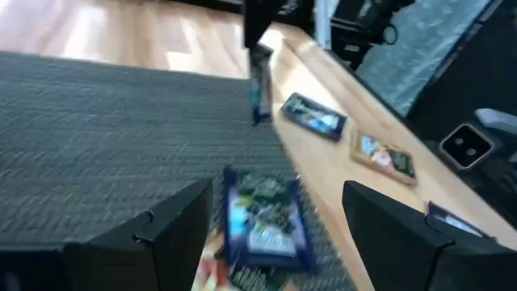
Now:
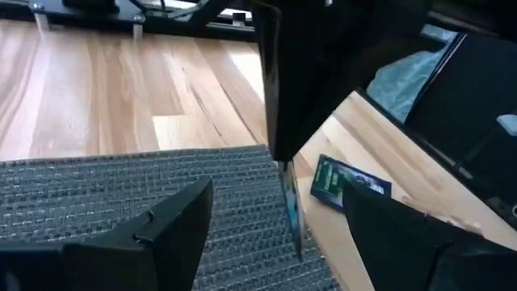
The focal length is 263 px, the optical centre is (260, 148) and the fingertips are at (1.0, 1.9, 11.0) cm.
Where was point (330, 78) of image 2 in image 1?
out of view
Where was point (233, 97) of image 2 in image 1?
[231, 50]
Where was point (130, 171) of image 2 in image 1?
[148, 78]
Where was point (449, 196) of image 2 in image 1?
[394, 133]
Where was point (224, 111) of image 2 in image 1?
[222, 56]
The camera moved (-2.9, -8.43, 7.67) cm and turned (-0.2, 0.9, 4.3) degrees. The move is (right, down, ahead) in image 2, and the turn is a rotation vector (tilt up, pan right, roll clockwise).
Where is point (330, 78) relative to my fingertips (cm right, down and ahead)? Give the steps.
Match in image 1: out of view, so can't triangulate
Estimated depth ≈ 10.2 cm
Right of the camera = (x - centre x) * depth / focal length = (330 - 260) * 10.2 / 263 = 2.7 cm
Down from the camera = (y - centre y) * depth / focal length = (78 - 148) * 10.2 / 263 = -2.7 cm
From the fingertips = (right, down, depth) - fingertips = (2.7, -2.7, 10.2) - (1.0, 1.9, 11.0) = (1.7, -4.6, -0.8) cm
Between the fingers? no
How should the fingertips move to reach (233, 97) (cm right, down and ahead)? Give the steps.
Match in image 1: (231, 50)
Lens distortion: small
With the camera's turn undone = (231, 50) rotated by (0.2, -0.9, -4.3) degrees = (219, 51)
Parallax in y = 51 - 97 = -46 px
Pixels from centre = 51 - 148 = -97 px
Depth = (focal length * move down - pixels from centre * move ahead) / parallax = (263 * (-8.43) - (-97) * 7.67) / (-46) = (-2217.09 - (-743.99)) / (-46) = -1473.1 / (-46) = 32.0 cm
Right of the camera = (x - centre x) * depth / focal length = (233 - 260) * 32.0 / 263 = -3.3 cm
Down from the camera = (y - centre y) * depth / focal length = (97 - 148) * 32.0 / 263 = -6.2 cm
From the fingertips = (right, down, depth) - fingertips = (-3.3, -6.2, 32.0) - (1.0, 1.9, 11.0) = (-4.3, -8.1, 21.0) cm
Between the fingers? no
